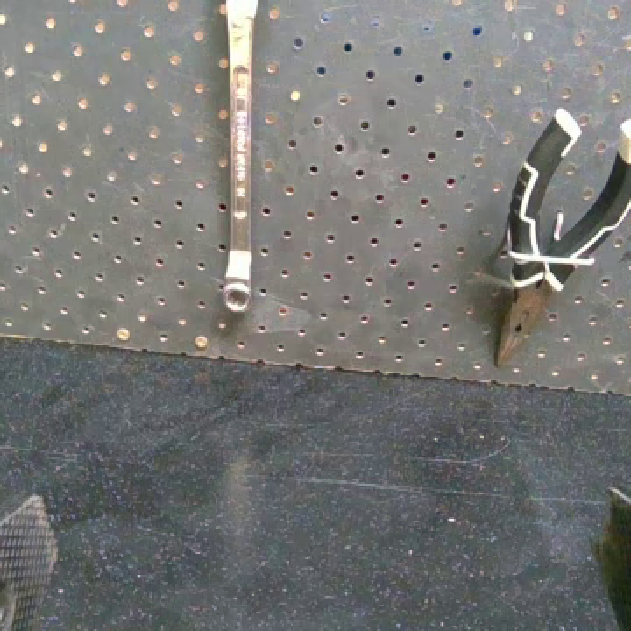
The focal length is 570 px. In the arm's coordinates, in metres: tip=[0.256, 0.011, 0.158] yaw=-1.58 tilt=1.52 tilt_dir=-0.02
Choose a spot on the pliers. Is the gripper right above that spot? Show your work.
Pliers: at (523, 288)
Going straight down, the gripper lands: below the picture
Gap right in the picture ≈ 0.112 m
Gap up in the picture ≈ 0.226 m
Picture right, in the arm's axes = (cos(yaw), sin(yaw)) = (cos(-1.58), sin(-1.58)) = (-0.009, -1.000)
Picture up, in the arm's axes = (-sin(yaw), cos(yaw)) = (1.000, -0.009)
Move = gap right * picture right + gap up * picture up = 0.112 * (-0.009, -1.000) + 0.226 * (1.000, -0.009) = (0.225, -0.114) m
Goal = tip + move = (0.256, 0.011) + (0.225, -0.114) = (0.481, -0.103) m
Length of the move = sqrt(0.225^2 + (-0.114)^2) = 0.252 m
Lined up (within 0.02 m)? 0.252 >= 0.02, so no
